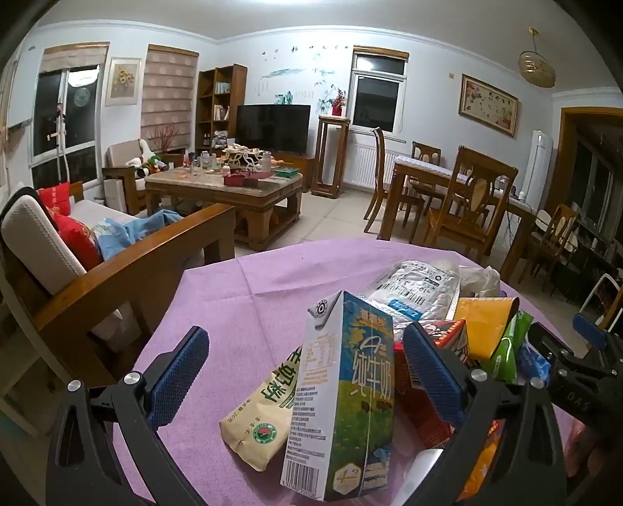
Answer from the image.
Q1. If you measured straight from the spot at (x=328, y=167) to the spot at (x=164, y=288) with a ruler, what would you get? (Unit: m) Round it.
A1. 3.2

Q2. please estimate depth for the spot at (x=433, y=215)
(Unit: m) Round it.
A2. 1.6

Q3. Tell me which of the spot at (x=212, y=327) and the spot at (x=249, y=202) sits nearer to the lens.
A3. spot at (x=212, y=327)

Q4. Quick one: depth of the spot at (x=450, y=159)? (Unit: m) Round it.
A4. 2.9

Q5. Are the camera and the spot at (x=328, y=167) separated by more than 8 metres?
A5. No

Q6. Find the distance between the spot at (x=164, y=288) and the camera. (Unit: m) Round it.
A6. 0.7

Q7. the depth at the spot at (x=425, y=98)? (Unit: m) Round it.
A7. 2.6

